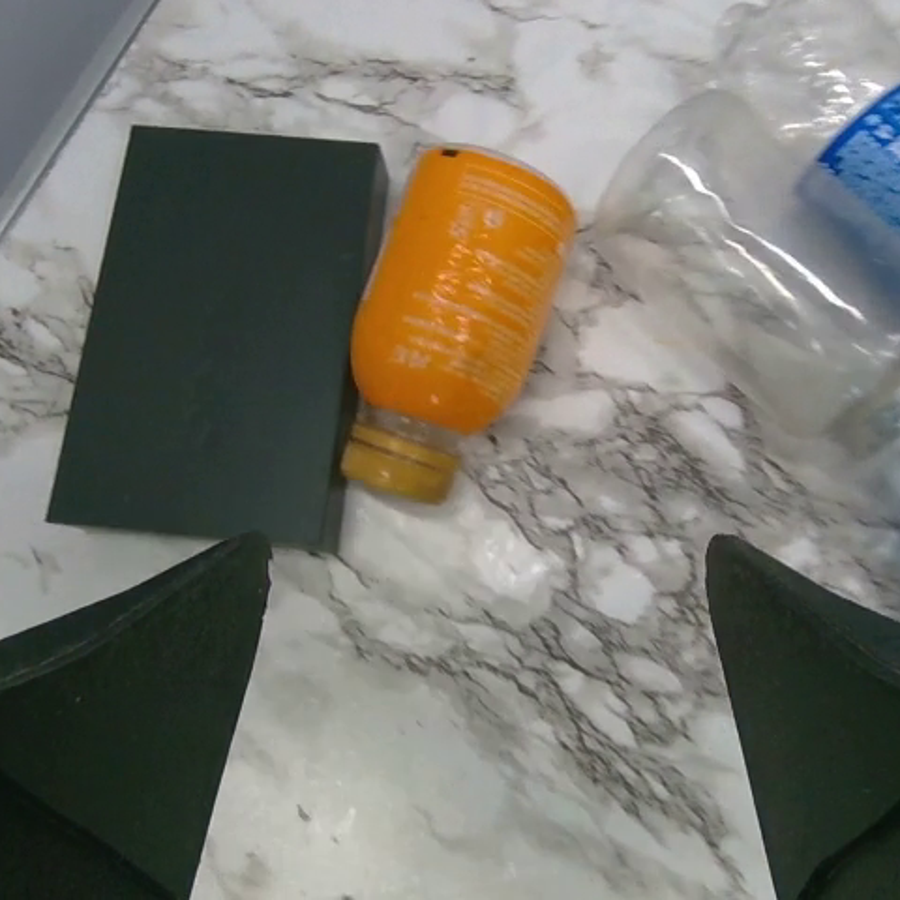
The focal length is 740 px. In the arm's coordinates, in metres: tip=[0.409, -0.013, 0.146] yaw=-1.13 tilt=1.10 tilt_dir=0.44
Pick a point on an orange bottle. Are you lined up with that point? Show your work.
Orange bottle: at (469, 267)
Going straight down, the gripper lands at: (503, 587)
Gap right in the picture ~ -0.009 m
Gap up in the picture ~ 0.098 m
Picture right, in the arm's axes = (cos(yaw), sin(yaw)) = (cos(-1.13), sin(-1.13)) = (0.427, -0.904)
Picture up, in the arm's axes = (-sin(yaw), cos(yaw)) = (0.904, 0.427)
Move = gap right * picture right + gap up * picture up = -0.009 * (0.427, -0.904) + 0.098 * (0.904, 0.427) = (0.085, 0.050) m
Goal = tip + move = (0.409, -0.013) + (0.085, 0.050) = (0.494, 0.037) m
Length of the move = sqrt(0.085**2 + 0.050**2) = 0.099 m
Lined up (within 0.02 m)? 0.099 >= 0.02, so no
